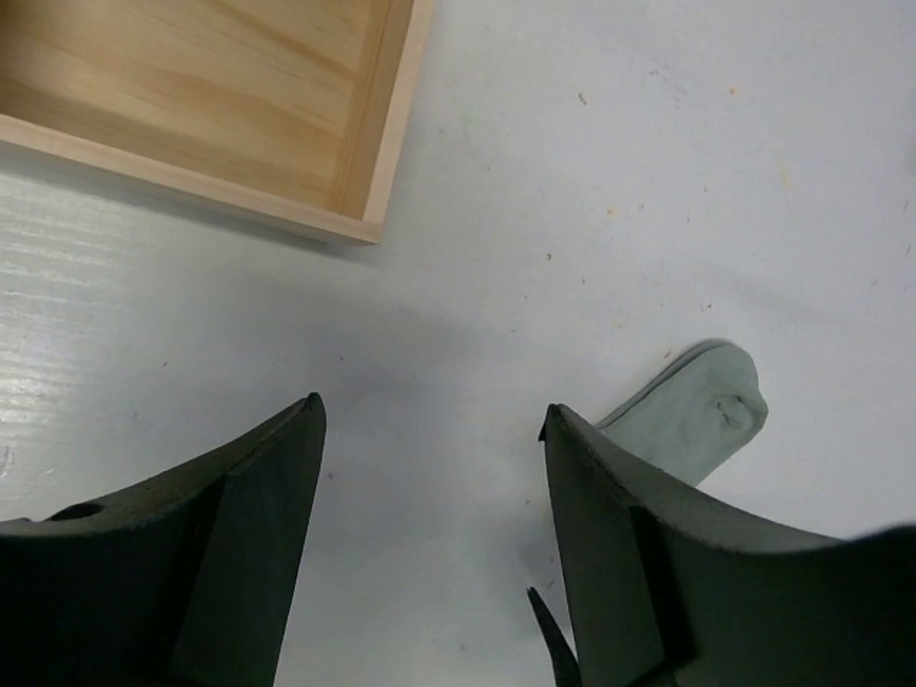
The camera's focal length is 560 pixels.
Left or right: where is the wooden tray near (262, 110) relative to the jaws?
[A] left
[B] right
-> [A]
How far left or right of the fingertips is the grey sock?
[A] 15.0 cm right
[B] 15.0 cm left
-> [A]
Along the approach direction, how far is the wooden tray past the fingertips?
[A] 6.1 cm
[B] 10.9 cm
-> [B]
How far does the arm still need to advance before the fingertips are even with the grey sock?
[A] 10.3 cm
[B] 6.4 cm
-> [A]
